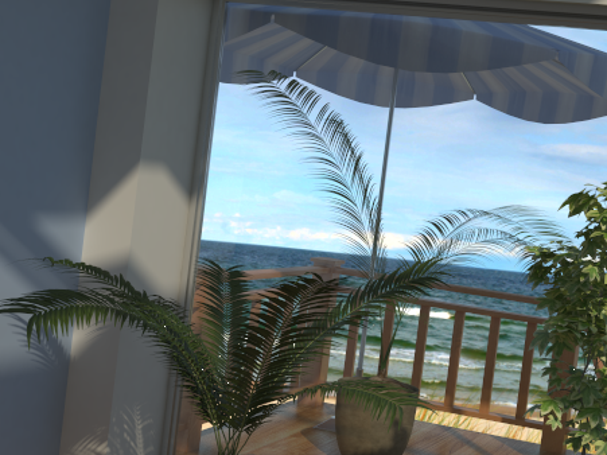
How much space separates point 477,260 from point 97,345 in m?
1.44

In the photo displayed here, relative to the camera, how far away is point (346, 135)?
4545 mm

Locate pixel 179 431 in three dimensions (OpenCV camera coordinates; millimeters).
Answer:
(-492, 816, 4837)

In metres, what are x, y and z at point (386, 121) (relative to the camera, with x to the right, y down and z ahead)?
(0.32, -0.40, 4.48)

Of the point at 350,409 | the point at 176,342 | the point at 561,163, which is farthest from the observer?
the point at 350,409

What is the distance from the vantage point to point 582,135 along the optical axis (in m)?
4.18

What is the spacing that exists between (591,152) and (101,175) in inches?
70.6

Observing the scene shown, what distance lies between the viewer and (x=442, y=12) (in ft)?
14.4

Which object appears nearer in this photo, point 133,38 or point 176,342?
point 176,342

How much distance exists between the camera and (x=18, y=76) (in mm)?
4045

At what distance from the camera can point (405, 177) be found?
14.6 feet

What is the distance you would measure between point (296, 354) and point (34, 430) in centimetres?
117

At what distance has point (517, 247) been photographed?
428 cm

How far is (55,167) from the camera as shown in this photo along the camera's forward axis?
4299mm

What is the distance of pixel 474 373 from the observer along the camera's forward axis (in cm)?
434

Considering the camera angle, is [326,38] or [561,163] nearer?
[561,163]

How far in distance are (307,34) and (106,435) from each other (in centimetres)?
169

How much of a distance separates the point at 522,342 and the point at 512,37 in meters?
1.11

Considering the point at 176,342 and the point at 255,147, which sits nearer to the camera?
the point at 176,342

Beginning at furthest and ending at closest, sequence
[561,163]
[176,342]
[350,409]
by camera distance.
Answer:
[350,409], [561,163], [176,342]

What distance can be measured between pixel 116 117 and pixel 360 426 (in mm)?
1467

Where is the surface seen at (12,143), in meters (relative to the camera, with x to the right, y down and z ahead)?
(-0.96, -0.28, 4.07)

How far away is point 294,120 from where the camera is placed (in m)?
4.63
